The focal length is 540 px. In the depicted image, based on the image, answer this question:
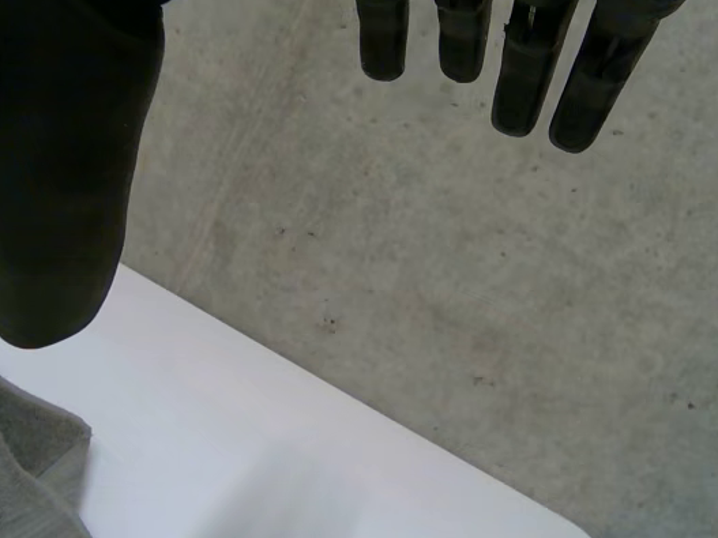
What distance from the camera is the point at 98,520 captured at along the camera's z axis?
39.3 centimetres

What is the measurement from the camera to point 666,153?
0.597m

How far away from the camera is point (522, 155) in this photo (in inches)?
24.67

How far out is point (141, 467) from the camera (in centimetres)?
45.2

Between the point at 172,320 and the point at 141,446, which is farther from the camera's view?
the point at 172,320

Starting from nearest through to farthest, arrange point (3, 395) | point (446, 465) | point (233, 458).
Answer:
point (3, 395)
point (233, 458)
point (446, 465)

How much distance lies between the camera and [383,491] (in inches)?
22.39

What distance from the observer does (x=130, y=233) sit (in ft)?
2.438

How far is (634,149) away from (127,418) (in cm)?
60.2

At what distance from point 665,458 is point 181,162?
0.721 metres

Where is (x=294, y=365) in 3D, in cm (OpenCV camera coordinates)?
(-8.6, 12.9, 72.1)

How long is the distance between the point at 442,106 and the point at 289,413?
15.75 inches

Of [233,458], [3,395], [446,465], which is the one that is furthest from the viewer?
[446,465]

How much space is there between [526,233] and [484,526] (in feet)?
1.108

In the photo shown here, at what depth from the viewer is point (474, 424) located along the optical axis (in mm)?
698

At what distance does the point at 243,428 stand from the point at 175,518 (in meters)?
0.138

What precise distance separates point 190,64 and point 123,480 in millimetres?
500

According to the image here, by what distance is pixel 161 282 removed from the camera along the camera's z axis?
2.447 ft

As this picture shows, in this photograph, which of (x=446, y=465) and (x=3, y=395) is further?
(x=446, y=465)

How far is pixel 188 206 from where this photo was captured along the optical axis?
71.9 centimetres

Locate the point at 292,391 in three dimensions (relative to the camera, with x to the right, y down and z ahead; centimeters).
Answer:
(-8.2, 15.1, 66.2)

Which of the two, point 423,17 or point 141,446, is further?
point 423,17

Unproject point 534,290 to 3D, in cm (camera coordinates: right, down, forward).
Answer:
(21.4, 2.6, 65.3)
